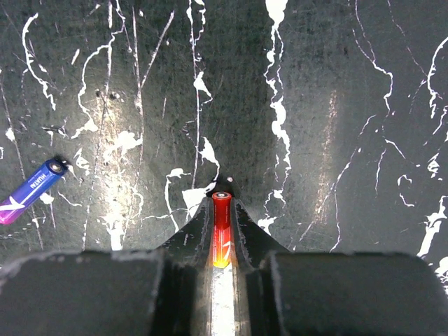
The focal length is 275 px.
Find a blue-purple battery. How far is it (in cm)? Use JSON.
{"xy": [32, 191], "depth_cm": 13.4}
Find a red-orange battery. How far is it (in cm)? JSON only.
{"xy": [222, 234], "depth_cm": 14.4}
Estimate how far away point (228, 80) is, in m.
0.130
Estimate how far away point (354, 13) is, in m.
0.122
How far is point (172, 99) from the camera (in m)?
0.132
